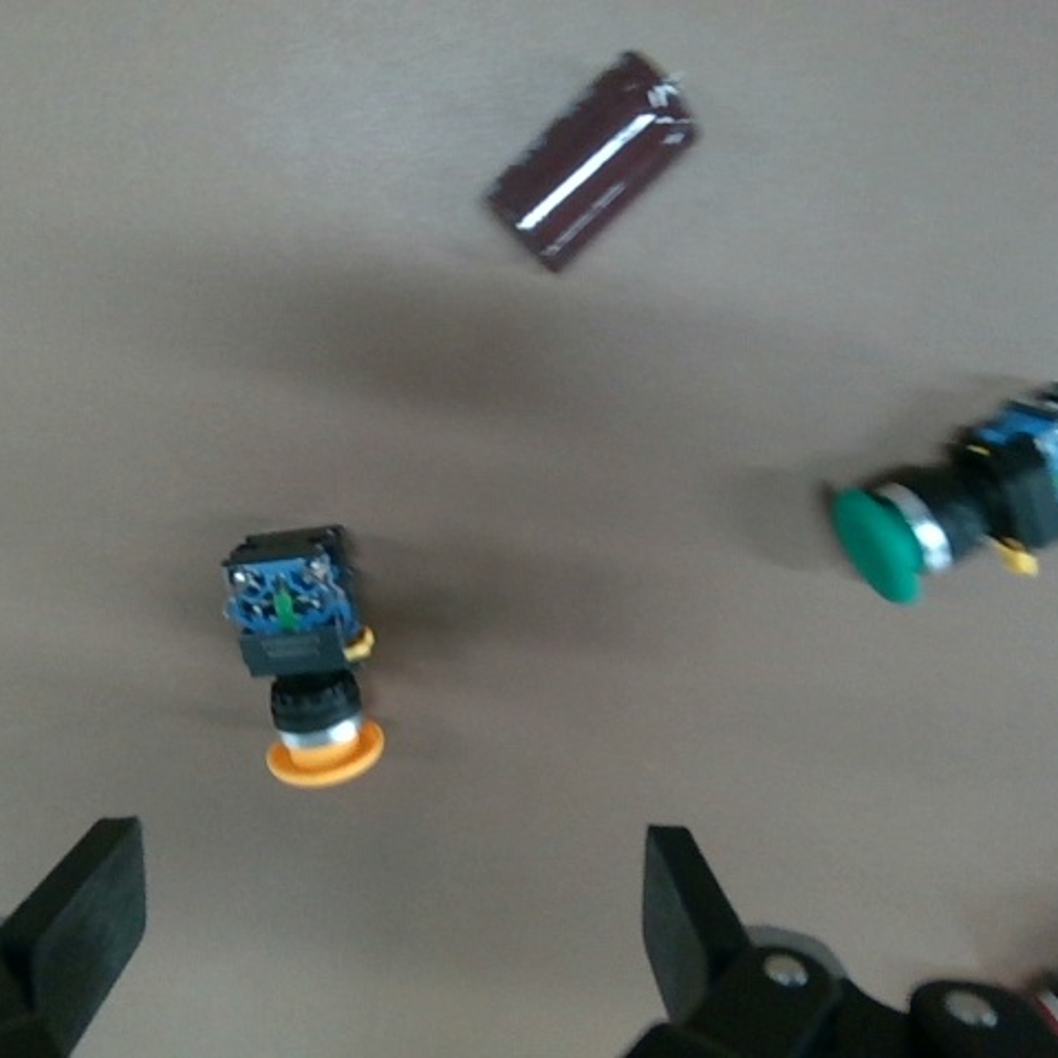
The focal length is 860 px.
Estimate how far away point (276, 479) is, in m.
0.275
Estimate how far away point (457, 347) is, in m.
0.258
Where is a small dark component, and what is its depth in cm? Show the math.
Location: (624, 131)
Opposite edges: (517, 238), (673, 82)
Apparent span = sqrt((673 - 517)^2 + (238 - 82)^2) = 221 px
Real span ≈ 5.3 cm
Distance from the camera = focal length * real span / apparent span = 860 * 5.3 / 221 = 20.6 cm
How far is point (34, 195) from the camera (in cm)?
24.7
